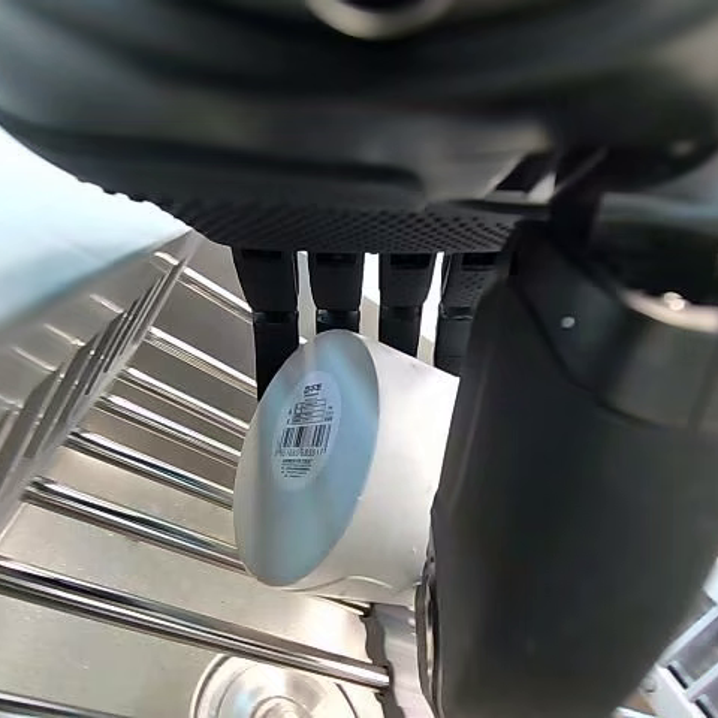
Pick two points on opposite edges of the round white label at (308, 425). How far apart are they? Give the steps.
Real span ≈ 2.8 cm
Edges: (283, 483), (330, 378)
Span in pixels = √((330 − 283)² + (483 − 378)²) = 115 px
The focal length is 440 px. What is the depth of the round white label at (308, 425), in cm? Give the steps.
Depth = focal length × real span ÷ span in pixels = 440 × 2.8 ÷ 115 = 10.7 cm
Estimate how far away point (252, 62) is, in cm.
4.1
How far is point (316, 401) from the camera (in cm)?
11.1
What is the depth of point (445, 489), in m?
0.065
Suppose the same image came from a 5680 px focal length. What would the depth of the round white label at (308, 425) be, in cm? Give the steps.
Depth = focal length × real span ÷ span in pixels = 5680 × 2.8 ÷ 115 = 138.3 cm
